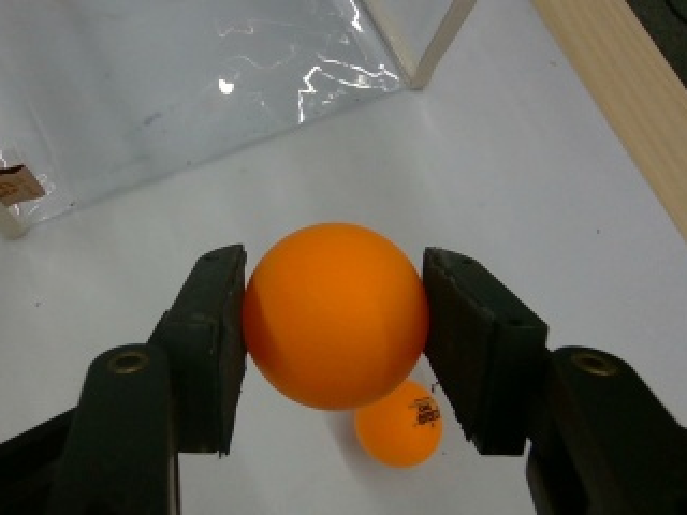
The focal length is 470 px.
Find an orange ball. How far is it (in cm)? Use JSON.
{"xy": [335, 314], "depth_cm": 8.0}
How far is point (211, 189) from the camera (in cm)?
25.3
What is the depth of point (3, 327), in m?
0.224
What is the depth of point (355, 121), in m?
0.274
